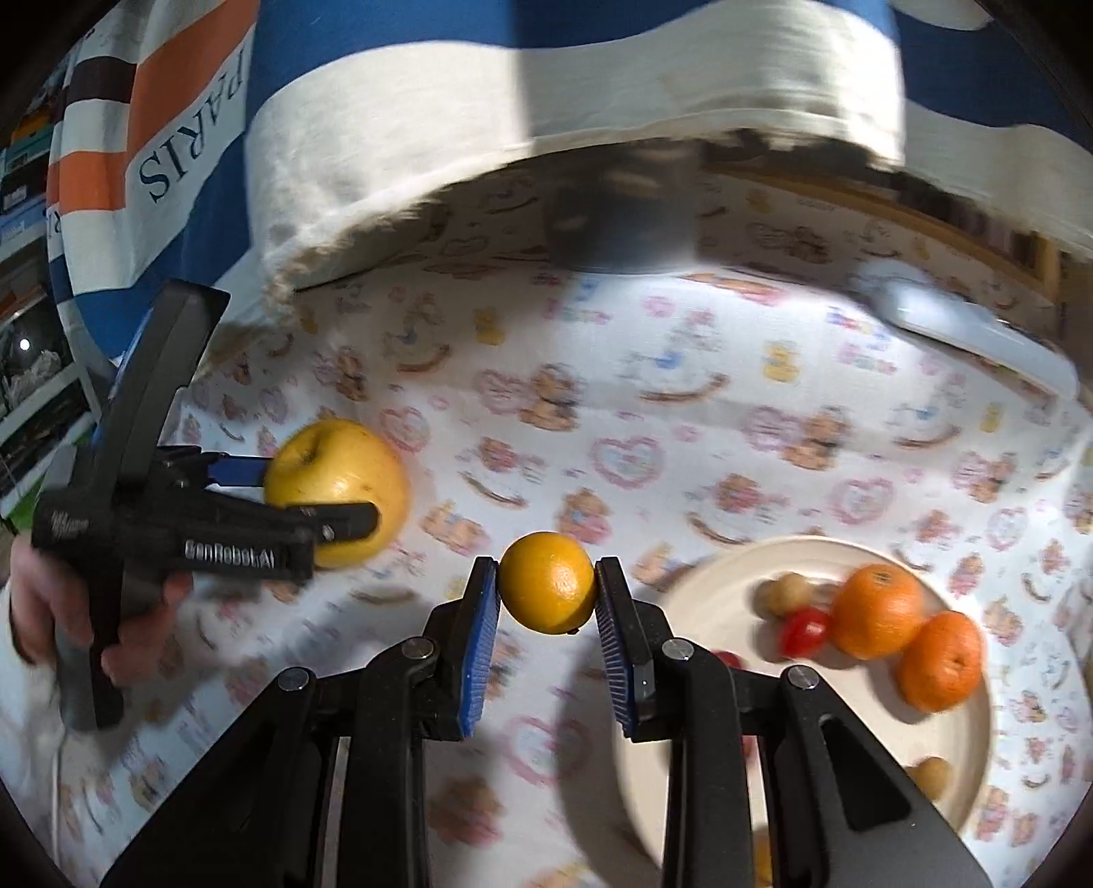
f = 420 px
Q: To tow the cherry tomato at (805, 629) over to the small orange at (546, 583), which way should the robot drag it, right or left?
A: left
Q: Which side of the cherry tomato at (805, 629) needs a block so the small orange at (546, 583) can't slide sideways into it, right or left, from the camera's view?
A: left
